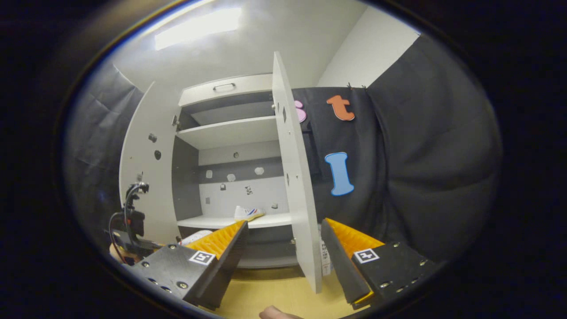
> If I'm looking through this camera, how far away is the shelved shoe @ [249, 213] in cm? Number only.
51.4
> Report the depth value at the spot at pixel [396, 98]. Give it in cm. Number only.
73.8
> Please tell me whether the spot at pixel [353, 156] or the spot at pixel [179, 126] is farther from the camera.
spot at pixel [353, 156]
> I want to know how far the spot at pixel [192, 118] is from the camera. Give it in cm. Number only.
67.1
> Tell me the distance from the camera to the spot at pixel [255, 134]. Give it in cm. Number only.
72.3
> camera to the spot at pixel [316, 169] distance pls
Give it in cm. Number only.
91.8
